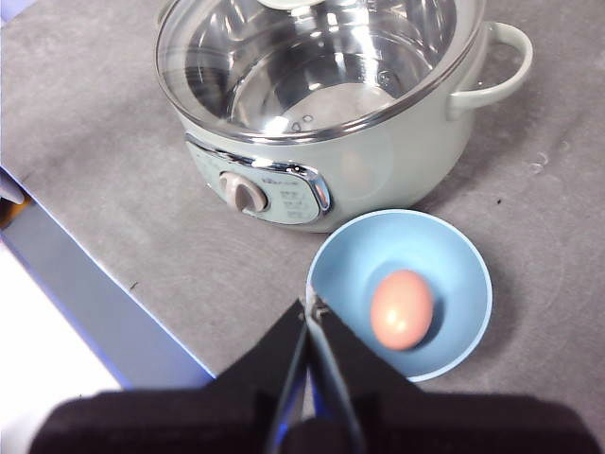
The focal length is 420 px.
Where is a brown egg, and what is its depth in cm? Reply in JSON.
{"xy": [402, 308], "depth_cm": 29.3}
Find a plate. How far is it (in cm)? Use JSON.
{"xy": [460, 248], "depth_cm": 29.7}
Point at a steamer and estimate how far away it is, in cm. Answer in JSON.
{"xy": [378, 161], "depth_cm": 28.3}
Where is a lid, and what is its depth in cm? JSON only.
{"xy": [312, 66], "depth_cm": 43.2}
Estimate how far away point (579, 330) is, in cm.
30.0
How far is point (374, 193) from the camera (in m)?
0.308
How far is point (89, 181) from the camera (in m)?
0.468
